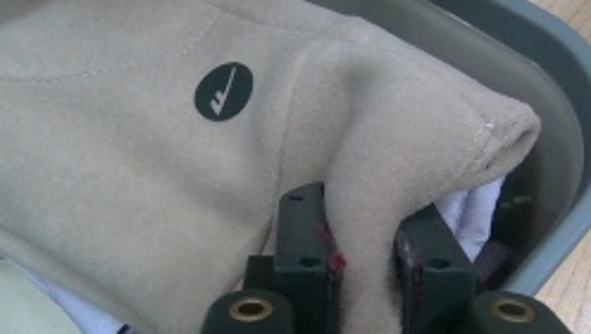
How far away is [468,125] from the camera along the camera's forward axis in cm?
10.1

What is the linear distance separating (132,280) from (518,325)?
0.324 ft

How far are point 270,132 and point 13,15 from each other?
0.104 meters

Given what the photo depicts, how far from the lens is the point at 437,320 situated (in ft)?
0.250

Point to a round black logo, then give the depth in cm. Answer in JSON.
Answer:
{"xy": [222, 89], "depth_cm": 14.6}

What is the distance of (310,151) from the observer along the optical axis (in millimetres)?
126

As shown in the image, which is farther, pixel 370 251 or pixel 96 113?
pixel 96 113

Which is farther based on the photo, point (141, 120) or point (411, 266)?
point (141, 120)

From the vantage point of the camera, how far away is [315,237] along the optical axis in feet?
0.291

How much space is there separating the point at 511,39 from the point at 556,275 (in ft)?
0.309

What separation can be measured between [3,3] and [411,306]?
16.5cm

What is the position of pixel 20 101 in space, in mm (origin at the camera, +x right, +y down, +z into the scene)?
(-85, -20, 164)

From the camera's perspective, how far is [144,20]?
16.7cm

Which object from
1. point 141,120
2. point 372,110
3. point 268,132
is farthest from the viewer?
point 141,120

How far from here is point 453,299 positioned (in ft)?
0.248

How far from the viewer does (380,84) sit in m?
0.112

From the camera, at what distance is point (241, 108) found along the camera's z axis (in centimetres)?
14.0

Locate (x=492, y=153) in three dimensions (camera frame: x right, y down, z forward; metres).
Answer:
(0.038, -0.002, 0.101)
